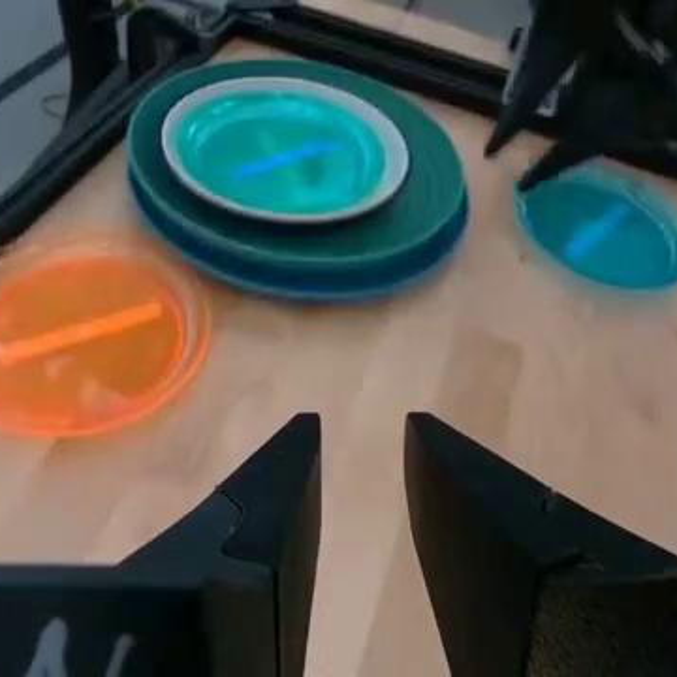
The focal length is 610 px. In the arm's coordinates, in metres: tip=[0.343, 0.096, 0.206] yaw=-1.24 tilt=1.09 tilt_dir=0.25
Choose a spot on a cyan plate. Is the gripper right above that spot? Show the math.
Cyan plate: pixel (284, 155)
Spot straight below the gripper: below the picture
Gap right in the picture ≈ -0.003 m
Gap up in the picture ≈ 0.369 m
Picture right, in the arm's axes = (cos(yaw), sin(yaw)) = (cos(-1.24), sin(-1.24)) = (0.325, -0.946)
Picture up, in the arm's axes = (-sin(yaw), cos(yaw)) = (0.946, 0.325)
Move = gap right × picture right + gap up × picture up = -0.003 × (0.325, -0.946) + 0.369 × (0.946, 0.325) = (0.348, 0.123) m
Target = tip + move = (0.343, 0.096) + (0.348, 0.123) = (0.691, 0.219) m
Distance to move = √(0.348² + 0.123²) = 0.369 m
Lined up (within 0.02 m)? 0.369 ≥ 0.02, so no
